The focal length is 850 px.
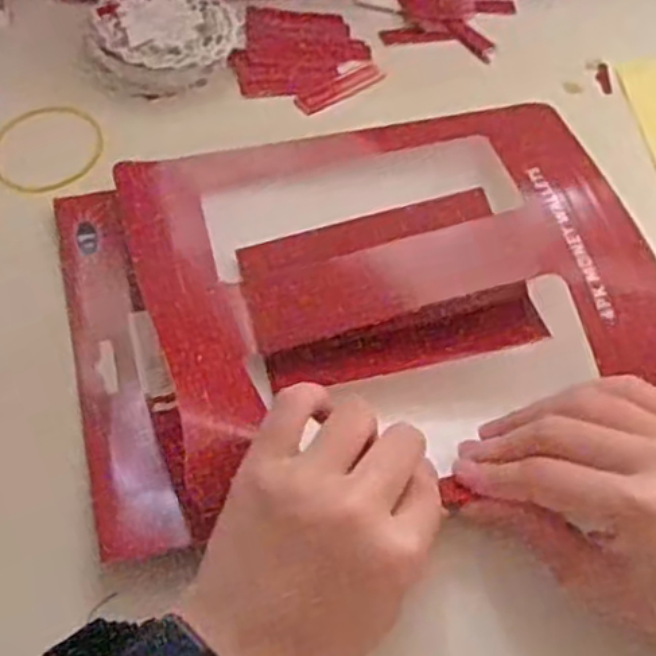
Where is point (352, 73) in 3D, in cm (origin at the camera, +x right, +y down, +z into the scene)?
(1.4, -15.0, 51.1)

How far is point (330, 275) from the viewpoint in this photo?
0.41 m

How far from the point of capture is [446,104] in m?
0.51

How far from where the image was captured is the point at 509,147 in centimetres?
43.8

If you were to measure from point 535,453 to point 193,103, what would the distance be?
0.28m

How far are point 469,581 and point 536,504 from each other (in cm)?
4.4

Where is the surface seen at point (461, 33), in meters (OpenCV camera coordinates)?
(0.083, -0.186, 0.554)

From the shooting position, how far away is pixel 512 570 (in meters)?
0.34

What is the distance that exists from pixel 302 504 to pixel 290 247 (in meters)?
0.17

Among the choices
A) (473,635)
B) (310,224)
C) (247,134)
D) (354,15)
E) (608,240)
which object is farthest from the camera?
(354,15)

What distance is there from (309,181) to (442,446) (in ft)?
0.52

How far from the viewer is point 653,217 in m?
0.49

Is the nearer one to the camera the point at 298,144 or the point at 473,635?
the point at 473,635

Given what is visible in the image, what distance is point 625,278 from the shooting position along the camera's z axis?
0.38 metres

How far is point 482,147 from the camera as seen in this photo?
440 mm

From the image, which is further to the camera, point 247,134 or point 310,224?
point 247,134

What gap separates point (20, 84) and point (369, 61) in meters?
0.20

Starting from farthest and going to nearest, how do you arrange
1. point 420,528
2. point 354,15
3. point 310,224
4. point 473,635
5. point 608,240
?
1. point 354,15
2. point 310,224
3. point 608,240
4. point 473,635
5. point 420,528

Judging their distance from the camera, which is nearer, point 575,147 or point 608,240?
point 608,240

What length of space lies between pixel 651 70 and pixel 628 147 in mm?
76

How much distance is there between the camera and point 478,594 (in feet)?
1.10

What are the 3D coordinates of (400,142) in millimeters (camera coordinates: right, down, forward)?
(37, -97, 452)

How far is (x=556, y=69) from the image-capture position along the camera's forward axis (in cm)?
55.1
